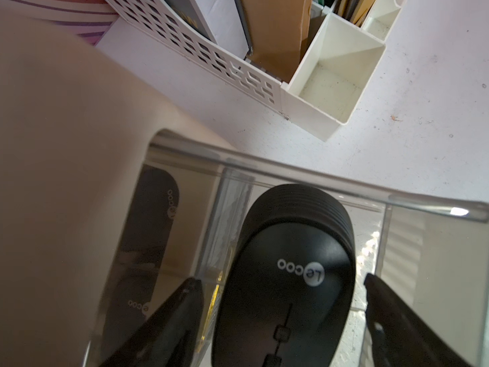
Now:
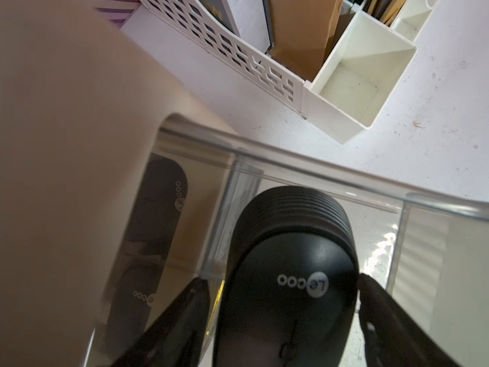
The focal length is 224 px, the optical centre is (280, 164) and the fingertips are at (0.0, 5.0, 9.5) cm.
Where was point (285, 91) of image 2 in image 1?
[266, 94]
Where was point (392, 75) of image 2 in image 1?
[366, 72]
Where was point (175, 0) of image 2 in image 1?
[151, 11]
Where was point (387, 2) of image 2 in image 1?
[354, 4]
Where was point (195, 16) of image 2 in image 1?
[172, 26]
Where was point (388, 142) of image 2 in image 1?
[369, 137]
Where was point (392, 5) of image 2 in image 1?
[360, 6]
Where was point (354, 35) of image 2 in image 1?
[327, 36]
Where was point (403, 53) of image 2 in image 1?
[374, 51]
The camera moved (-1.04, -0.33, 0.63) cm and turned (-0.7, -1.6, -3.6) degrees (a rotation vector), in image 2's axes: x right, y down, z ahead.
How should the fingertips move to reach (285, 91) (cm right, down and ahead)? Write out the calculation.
Match in image 1: (266, 94)
Lens distortion: small
Without the rotation = (266, 94) rotated by (0.7, 1.6, 3.6) degrees = (277, 91)
Shift in x = 277 - 285 = -8 px, too small to triangulate
Depth ≈ 25.0 cm
Right of the camera ≈ 0.6 cm
Down from the camera ≈ -7.6 cm
From the fingertips = (right, down, depth) - fingertips = (0.6, -7.6, 25.0) - (0.0, 5.0, 9.5) = (0.6, -12.6, 15.5) cm
Is that point where the fingertips would close? no
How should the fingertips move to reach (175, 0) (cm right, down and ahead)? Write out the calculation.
Match in image 1: (151, 11)
Lens distortion: small
Without the rotation = (151, 11) rotated by (0.7, 1.6, 3.6) degrees = (168, 2)
Shift in x = 168 - 175 = -7 px, too small to triangulate
Depth ≈ 22.3 cm
Right of the camera ≈ -10.5 cm
Down from the camera ≈ -15.3 cm
From the fingertips = (right, down, depth) - fingertips = (-10.5, -15.3, 22.3) - (0.0, 5.0, 9.5) = (-10.5, -20.3, 12.8) cm
Is that point where the fingertips would close? no
